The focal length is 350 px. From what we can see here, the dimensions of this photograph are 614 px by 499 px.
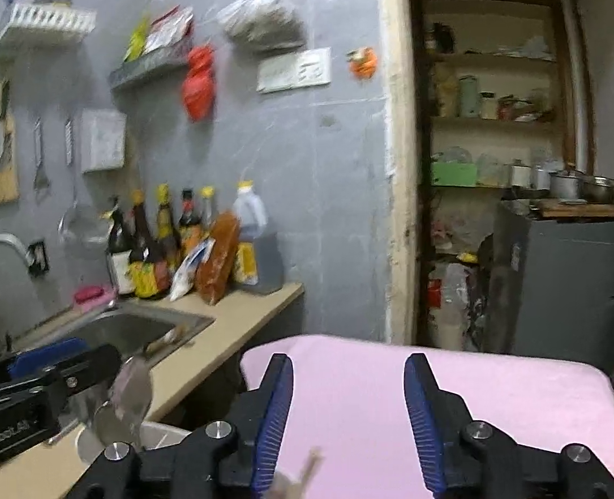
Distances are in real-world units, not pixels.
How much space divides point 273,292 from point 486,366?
0.51 m

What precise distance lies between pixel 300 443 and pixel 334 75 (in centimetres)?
69.2

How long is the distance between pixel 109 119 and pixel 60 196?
0.24 metres

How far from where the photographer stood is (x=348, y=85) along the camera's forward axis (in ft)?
2.26

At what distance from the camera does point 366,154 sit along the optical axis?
717 mm

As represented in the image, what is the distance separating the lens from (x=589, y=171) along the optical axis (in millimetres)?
1318

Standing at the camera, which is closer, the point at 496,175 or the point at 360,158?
the point at 360,158

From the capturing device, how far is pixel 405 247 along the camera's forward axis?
74.7 cm

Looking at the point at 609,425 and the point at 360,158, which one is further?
the point at 360,158

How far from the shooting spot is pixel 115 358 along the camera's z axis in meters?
0.18

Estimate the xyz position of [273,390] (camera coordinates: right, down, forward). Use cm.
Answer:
(-1.0, 4.0, 9.4)

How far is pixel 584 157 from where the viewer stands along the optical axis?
1346 mm

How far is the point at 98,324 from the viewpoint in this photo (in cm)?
73.0

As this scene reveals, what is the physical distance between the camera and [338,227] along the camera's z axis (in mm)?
782

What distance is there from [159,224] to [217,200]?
16.5cm

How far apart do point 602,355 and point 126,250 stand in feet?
5.22

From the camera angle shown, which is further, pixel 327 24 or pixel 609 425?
pixel 327 24

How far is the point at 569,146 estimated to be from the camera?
4.649 feet

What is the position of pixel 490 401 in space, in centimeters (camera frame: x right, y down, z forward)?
(23.3, 19.4, 37.0)

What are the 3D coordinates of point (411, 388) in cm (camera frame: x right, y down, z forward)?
(3.2, 4.3, 9.9)

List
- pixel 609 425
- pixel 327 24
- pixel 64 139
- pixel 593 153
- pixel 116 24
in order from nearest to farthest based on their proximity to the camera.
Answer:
pixel 609 425
pixel 327 24
pixel 64 139
pixel 116 24
pixel 593 153

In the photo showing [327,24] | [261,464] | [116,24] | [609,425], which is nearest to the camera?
[261,464]

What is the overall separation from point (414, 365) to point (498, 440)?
40 mm
